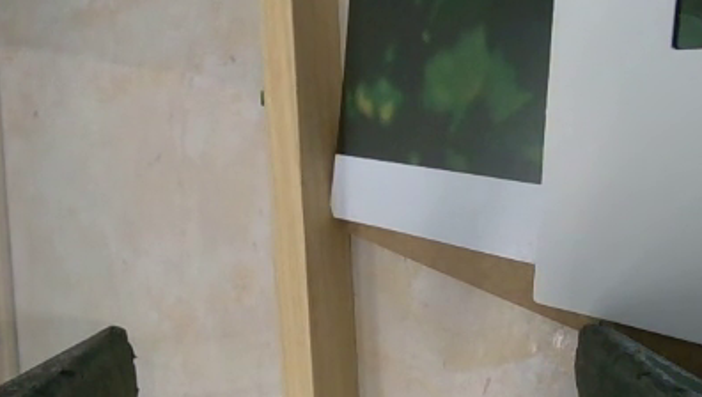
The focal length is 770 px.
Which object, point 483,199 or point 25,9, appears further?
point 25,9

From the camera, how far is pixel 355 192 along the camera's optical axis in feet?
0.657

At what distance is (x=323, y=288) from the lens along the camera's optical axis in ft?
0.663

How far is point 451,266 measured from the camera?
17.8cm

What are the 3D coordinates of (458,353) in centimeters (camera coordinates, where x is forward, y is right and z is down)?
(17.7, 2.5, 3.6)

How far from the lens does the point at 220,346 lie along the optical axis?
265 mm

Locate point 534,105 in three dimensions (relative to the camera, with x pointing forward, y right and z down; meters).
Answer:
(0.157, 0.038, -0.019)

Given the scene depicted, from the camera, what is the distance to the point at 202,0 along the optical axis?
0.264 m

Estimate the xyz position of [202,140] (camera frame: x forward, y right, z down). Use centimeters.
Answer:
(26.8, -5.1, -2.0)

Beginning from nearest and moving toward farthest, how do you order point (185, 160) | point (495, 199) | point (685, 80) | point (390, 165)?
point (685, 80)
point (495, 199)
point (390, 165)
point (185, 160)

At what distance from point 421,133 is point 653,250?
64 mm

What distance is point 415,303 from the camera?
188 millimetres

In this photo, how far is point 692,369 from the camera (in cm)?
13.2

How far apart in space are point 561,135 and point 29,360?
377 millimetres

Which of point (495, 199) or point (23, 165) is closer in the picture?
point (495, 199)

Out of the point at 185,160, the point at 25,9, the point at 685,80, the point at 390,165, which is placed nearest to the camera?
the point at 685,80

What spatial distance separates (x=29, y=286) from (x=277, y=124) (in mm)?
281

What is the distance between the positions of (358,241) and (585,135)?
75mm

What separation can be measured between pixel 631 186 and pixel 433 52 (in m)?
0.059

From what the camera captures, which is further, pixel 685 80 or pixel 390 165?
pixel 390 165

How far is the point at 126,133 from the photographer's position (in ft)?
1.039

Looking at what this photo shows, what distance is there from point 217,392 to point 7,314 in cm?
24.0

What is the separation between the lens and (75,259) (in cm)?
36.9
